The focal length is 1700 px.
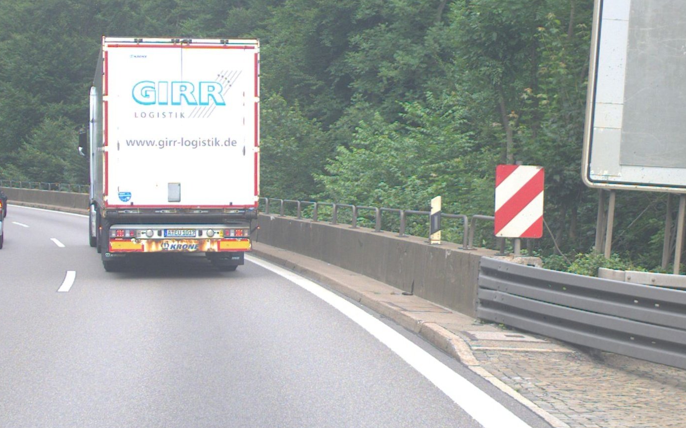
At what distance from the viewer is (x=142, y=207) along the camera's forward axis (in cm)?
2675

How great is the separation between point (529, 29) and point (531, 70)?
50.3 inches

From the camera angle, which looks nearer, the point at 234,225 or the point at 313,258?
the point at 234,225

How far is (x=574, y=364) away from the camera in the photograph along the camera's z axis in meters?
15.1

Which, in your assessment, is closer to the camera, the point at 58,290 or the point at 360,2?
the point at 58,290

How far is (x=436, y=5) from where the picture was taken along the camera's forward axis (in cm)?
6055

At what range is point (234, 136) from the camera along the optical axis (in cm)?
2693

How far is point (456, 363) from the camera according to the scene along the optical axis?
15112 millimetres

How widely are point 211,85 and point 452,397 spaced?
1482 centimetres

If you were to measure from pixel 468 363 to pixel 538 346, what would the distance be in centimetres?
87

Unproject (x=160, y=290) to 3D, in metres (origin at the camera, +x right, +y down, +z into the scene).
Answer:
(-2.72, 1.13, 25.23)

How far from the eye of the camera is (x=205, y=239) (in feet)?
88.9

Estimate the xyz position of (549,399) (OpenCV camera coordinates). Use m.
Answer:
(1.56, 1.40, 12.86)

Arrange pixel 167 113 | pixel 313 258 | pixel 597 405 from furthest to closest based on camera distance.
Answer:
1. pixel 313 258
2. pixel 167 113
3. pixel 597 405

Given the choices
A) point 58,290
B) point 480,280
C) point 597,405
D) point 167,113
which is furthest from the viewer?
point 167,113

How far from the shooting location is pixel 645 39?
18.8m

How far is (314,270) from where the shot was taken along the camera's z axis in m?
29.8

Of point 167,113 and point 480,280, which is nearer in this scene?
point 480,280

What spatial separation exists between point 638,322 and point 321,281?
13112mm

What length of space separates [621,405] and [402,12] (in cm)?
5015

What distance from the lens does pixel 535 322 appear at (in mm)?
16472

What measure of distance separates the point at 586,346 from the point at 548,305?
0.93 meters

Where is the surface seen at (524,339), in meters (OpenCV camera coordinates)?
(1.73, 1.19, 16.24)
